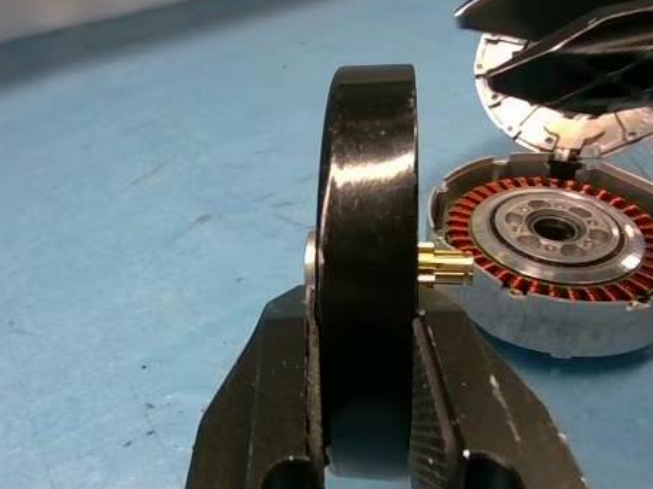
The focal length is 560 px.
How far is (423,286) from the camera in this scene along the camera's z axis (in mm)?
88

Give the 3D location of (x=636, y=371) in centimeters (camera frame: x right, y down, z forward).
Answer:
(10.6, 4.4, 19.6)

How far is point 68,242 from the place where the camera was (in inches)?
10.30

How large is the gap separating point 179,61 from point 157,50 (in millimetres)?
34

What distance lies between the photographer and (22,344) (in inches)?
8.51

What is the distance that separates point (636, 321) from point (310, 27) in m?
0.35

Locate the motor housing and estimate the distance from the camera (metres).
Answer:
(565, 256), 0.198 metres

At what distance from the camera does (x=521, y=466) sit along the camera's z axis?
63 millimetres

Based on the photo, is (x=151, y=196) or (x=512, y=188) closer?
(x=512, y=188)

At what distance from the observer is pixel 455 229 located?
8.52 inches

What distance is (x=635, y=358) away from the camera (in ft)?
0.66

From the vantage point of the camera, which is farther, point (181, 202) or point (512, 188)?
point (181, 202)

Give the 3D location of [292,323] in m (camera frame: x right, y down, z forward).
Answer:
(-0.005, 0.011, 0.080)

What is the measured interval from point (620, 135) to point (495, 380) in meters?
0.20

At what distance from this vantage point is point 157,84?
38.6 cm

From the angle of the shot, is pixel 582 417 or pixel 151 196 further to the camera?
pixel 151 196

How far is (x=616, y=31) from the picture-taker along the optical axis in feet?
0.46
